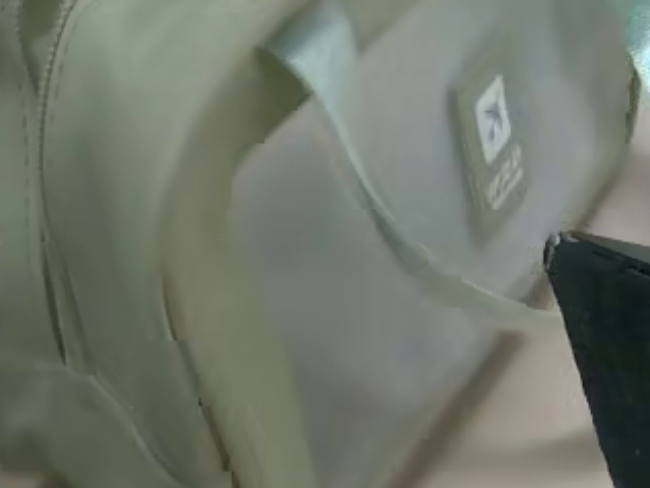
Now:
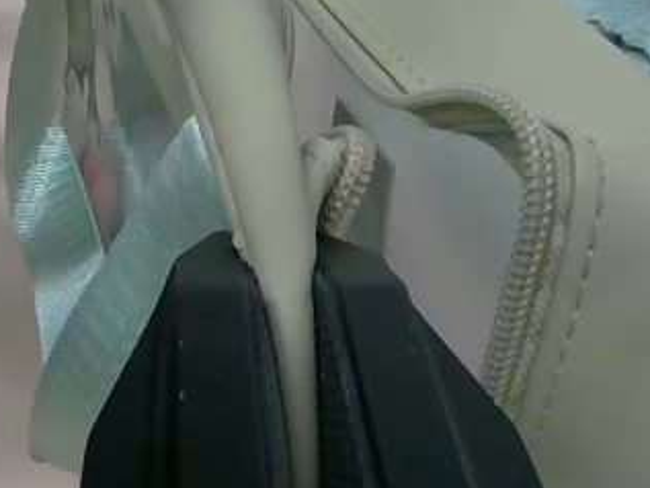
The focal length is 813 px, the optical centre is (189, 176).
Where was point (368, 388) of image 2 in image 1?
on the gripper
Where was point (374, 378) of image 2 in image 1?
on the gripper
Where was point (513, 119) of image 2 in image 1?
moved
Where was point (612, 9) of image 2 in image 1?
out of view
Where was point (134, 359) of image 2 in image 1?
on the gripper
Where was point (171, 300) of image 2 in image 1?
on the gripper
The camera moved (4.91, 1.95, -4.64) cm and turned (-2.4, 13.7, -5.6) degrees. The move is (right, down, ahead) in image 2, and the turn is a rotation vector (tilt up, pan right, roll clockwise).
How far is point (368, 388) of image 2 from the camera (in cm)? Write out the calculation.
Match in image 1: it moves with the camera, so can't triangulate
Estimated depth ≈ 6.5 cm
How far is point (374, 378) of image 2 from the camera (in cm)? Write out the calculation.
Match in image 1: it moves with the camera, so can't triangulate
Estimated depth ≈ 6.6 cm
